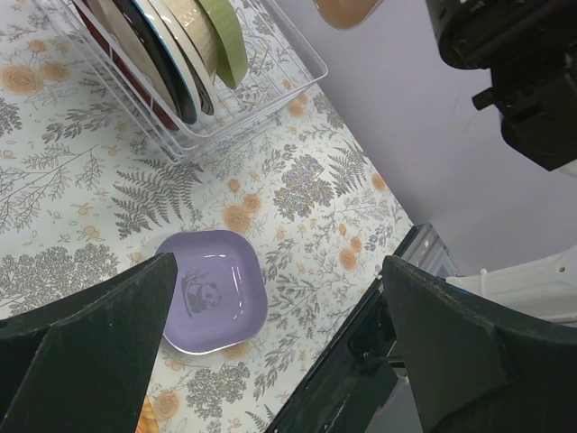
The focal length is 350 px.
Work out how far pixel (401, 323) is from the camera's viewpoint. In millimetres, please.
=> Roughly 126 mm.
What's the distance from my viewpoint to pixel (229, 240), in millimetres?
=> The camera is 475 mm from pixel (229, 240).
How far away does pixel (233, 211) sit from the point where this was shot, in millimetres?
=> Close to 523 mm.
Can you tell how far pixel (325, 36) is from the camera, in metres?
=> It's 0.733 m away.
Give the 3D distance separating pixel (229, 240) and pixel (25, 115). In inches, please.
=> I get 11.1 in.
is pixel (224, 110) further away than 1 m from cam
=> no
